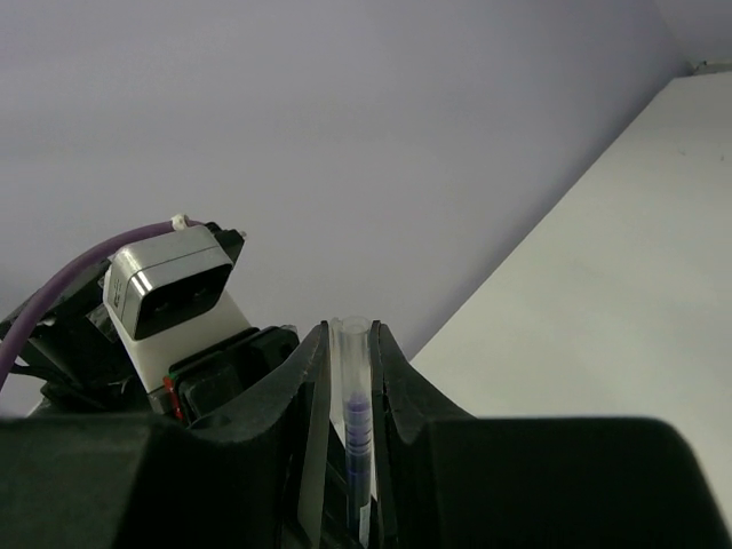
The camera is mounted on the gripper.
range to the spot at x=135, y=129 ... 534 millimeters
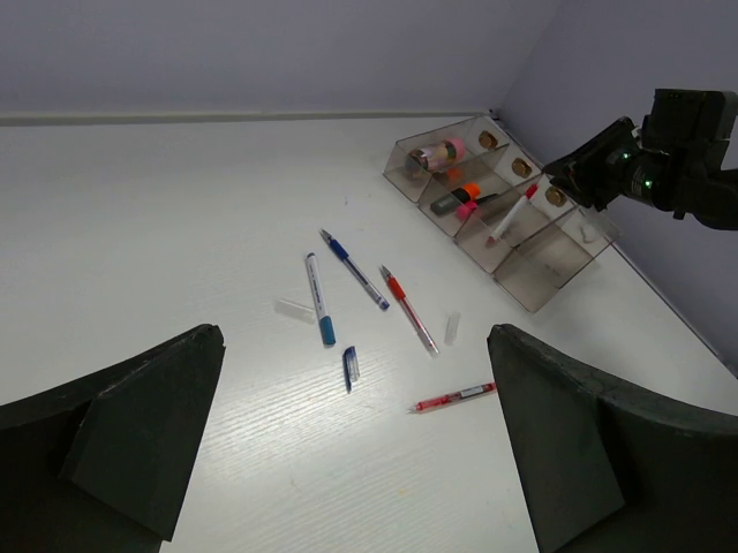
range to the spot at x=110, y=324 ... 416 millimeters
